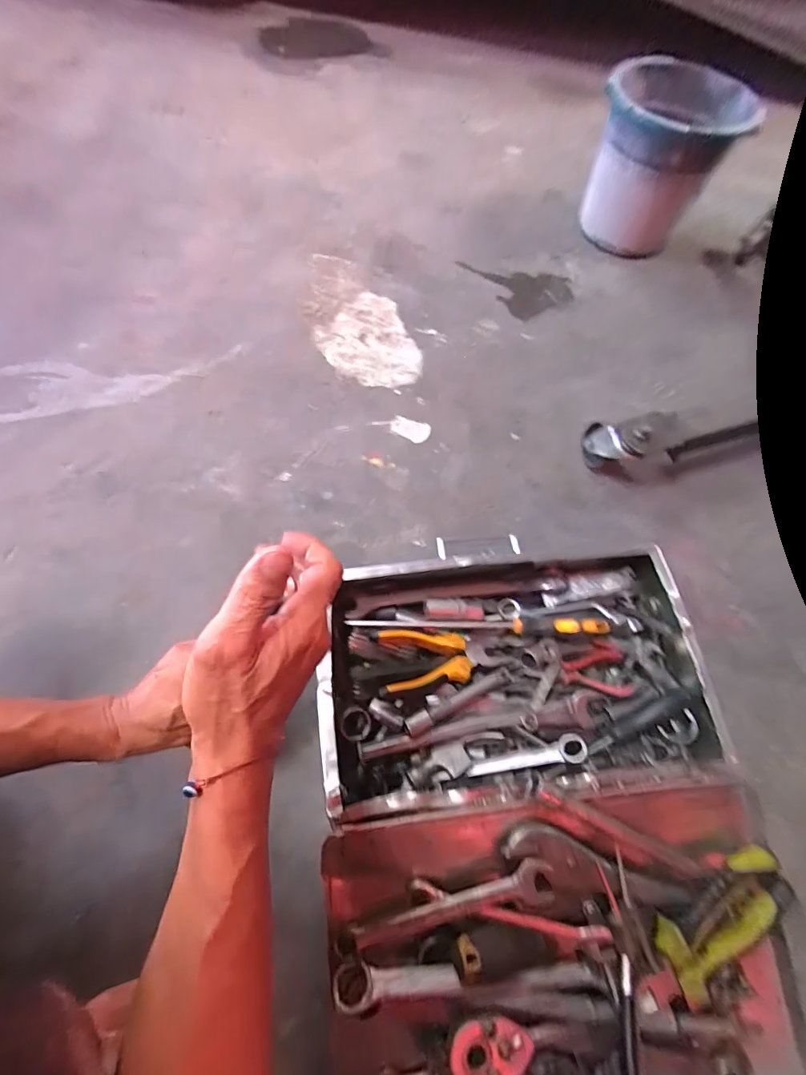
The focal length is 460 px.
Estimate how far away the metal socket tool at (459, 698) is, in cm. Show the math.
Edges: (406, 730), (510, 672)
Actual size parallel to the image plane ~ 12.5 cm
Size in the image = sqrt((510 - 406)**2 + (730 - 672)**2) = 119 px
Depth = focal length * actual size / size in the image = 460 * 12.5 / 119 = 48.3 cm
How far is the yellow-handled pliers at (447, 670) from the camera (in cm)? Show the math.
Edges: (378, 643), (466, 643)
Actual size parallel to the image plane ~ 9.5 cm
Size in the image = 466 - 378 = 88 px
Depth = focal length * actual size / size in the image = 460 * 9.5 / 88 = 49.7 cm
